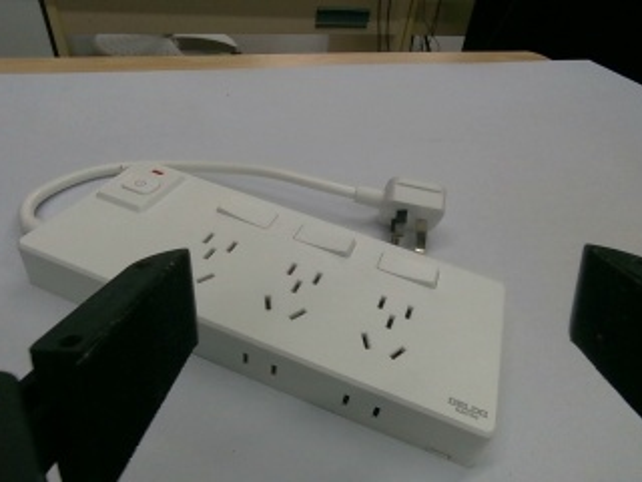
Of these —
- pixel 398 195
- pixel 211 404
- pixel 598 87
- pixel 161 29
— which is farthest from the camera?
pixel 161 29

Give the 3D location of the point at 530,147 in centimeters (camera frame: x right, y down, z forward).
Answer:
(19.3, -8.6, 39.2)

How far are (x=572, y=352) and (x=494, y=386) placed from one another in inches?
3.05

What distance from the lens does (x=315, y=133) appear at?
360 mm

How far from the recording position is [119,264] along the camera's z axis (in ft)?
0.637

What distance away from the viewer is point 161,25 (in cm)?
134.5

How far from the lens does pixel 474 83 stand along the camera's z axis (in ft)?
1.646

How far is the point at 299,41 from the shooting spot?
2078 millimetres

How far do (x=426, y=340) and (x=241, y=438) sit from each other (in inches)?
3.29

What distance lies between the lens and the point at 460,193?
12.56 inches

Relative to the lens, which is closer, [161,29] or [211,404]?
[211,404]

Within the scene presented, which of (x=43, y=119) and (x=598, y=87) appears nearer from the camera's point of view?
(x=43, y=119)

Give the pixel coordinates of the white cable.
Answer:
[243, 169]

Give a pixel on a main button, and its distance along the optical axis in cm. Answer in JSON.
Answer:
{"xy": [141, 183], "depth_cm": 23.3}

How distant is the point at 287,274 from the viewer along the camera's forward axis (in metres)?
0.202

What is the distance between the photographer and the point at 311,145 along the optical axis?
0.344m

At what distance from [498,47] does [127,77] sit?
139.6 centimetres

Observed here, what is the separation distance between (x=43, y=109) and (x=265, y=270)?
252 millimetres

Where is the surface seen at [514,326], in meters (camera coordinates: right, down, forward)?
(0.103, 0.045, 0.227)
